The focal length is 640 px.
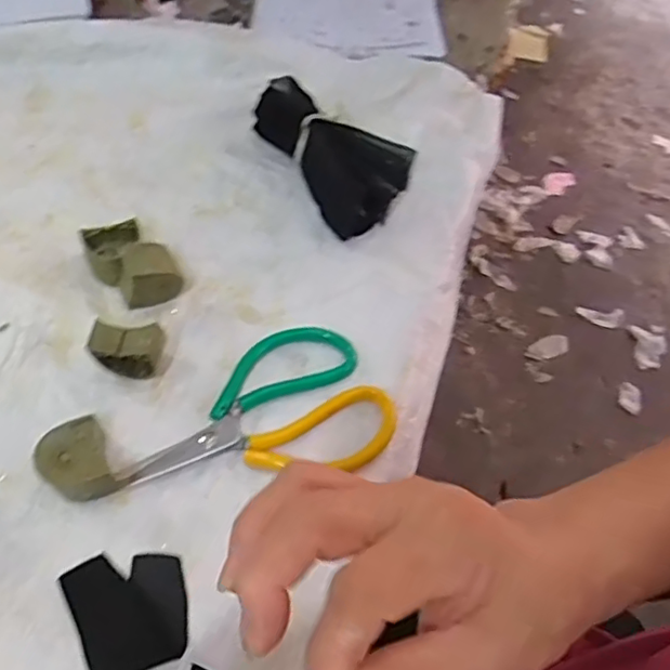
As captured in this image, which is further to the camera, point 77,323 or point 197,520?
point 77,323

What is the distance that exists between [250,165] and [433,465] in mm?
755

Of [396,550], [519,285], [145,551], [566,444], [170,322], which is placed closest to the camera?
[396,550]

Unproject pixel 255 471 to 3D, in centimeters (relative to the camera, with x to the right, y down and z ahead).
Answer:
(-5.1, 8.7, 39.8)

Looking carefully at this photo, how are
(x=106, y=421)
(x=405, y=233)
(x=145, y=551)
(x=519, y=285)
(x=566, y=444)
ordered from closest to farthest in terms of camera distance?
(x=145, y=551) → (x=106, y=421) → (x=405, y=233) → (x=566, y=444) → (x=519, y=285)

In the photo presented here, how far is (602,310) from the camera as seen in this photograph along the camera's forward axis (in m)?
1.460

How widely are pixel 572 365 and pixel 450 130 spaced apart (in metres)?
0.877

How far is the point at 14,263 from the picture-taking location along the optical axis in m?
0.460

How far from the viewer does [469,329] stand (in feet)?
4.484

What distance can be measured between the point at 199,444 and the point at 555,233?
1.331 m

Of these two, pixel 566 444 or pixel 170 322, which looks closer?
pixel 170 322

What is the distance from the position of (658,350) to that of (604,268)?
221 mm

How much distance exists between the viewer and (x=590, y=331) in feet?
4.666

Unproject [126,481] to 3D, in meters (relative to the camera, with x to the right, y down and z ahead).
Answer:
(-0.131, 0.092, 0.383)

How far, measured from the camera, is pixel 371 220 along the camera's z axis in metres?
0.514

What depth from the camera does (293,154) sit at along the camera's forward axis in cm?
55.8

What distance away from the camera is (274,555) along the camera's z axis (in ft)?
0.660

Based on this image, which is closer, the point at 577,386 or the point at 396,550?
the point at 396,550

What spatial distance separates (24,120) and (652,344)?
4.204ft

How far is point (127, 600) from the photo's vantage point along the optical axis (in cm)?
34.4

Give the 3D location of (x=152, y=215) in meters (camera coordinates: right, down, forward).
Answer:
(-0.148, -0.095, 0.508)

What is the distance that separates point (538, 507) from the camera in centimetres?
27.7

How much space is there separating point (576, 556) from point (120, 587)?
9.51 inches
